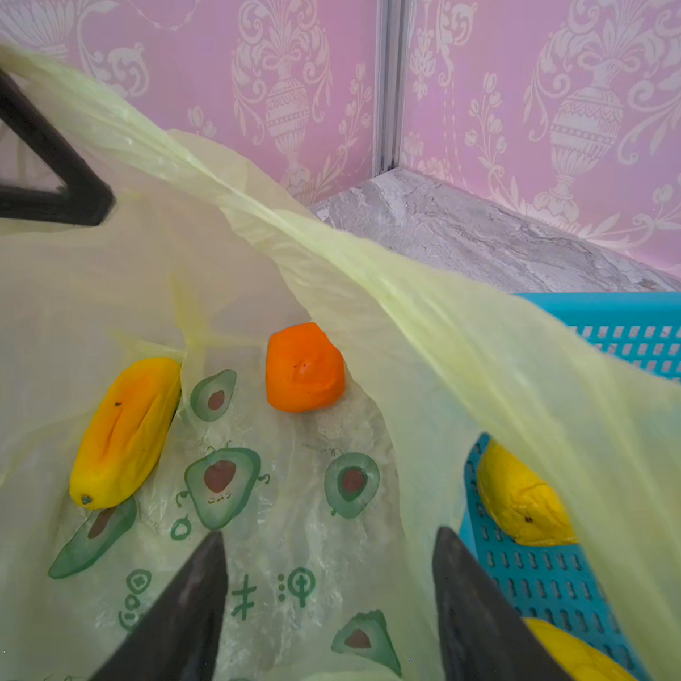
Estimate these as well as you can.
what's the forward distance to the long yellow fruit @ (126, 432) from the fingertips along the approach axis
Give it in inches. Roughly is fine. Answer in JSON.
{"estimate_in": 7}

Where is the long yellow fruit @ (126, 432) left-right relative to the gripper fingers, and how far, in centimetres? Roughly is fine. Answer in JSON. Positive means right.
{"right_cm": -15}

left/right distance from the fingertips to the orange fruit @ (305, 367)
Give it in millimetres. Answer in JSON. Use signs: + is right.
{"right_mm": -13}

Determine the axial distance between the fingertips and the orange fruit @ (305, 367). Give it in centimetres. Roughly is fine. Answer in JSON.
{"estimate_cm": 20}

